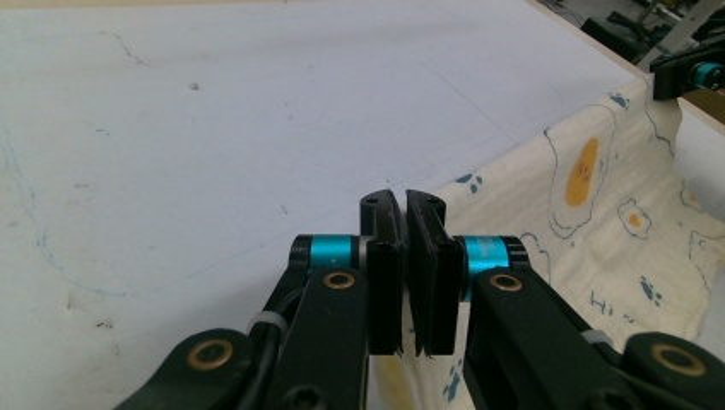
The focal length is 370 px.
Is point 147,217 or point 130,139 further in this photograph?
point 130,139

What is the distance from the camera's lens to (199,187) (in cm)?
17.7

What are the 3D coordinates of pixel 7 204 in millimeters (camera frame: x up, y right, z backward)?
(0, -140, -146)

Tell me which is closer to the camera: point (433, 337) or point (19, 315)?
point (433, 337)

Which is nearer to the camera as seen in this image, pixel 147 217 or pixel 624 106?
pixel 147 217

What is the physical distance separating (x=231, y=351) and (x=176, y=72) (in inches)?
8.55

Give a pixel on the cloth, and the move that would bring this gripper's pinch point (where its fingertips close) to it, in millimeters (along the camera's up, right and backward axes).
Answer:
[599, 197], offset (13, 143, -124)

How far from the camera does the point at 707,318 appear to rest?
0.738 ft

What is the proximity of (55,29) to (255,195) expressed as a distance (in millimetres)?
164

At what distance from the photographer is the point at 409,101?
0.278 metres

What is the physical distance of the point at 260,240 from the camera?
16.9cm

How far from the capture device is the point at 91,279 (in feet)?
0.451

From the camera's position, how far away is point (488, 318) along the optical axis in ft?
0.215

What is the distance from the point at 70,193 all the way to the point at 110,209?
17mm

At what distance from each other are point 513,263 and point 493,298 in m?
0.015

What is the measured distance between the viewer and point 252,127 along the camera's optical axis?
0.699ft

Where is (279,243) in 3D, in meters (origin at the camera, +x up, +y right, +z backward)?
(-0.018, -0.038, -0.171)

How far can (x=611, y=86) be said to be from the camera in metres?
0.427
